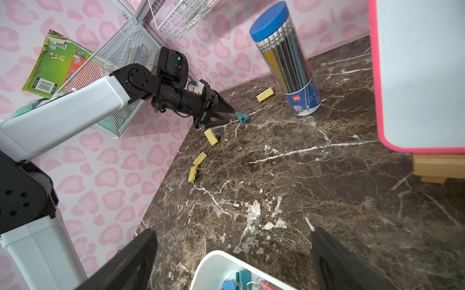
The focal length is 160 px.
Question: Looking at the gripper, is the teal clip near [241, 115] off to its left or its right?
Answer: right

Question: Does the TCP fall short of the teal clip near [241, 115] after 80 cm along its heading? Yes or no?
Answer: no

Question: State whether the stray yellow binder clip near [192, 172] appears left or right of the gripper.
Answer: left

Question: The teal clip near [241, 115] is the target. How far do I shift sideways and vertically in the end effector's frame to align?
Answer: right 3.0 cm; down 6.4 cm

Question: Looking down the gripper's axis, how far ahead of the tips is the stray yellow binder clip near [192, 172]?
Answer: about 36.8 cm

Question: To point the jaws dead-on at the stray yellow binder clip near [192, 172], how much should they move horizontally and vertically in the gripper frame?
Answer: left 12.5 cm; down 21.8 cm

